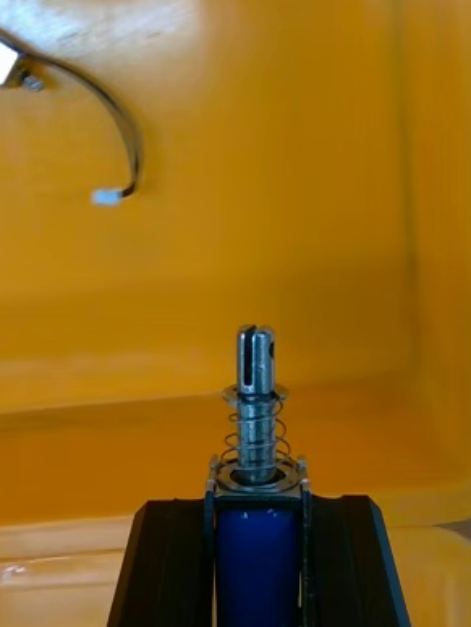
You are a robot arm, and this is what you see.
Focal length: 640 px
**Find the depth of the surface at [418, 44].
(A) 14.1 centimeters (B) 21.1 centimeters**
(B) 21.1 centimeters

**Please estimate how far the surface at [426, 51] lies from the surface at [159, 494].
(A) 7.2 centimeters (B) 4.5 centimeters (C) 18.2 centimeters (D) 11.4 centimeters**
(C) 18.2 centimeters

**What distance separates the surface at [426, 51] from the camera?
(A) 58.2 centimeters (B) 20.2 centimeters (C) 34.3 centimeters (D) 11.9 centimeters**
(B) 20.2 centimeters

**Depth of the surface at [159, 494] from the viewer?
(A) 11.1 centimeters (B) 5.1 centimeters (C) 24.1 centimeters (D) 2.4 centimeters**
(C) 24.1 centimeters

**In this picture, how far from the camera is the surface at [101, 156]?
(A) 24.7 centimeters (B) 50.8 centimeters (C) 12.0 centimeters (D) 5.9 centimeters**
(A) 24.7 centimeters

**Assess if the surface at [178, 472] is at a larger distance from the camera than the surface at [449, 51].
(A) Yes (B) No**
(A) Yes

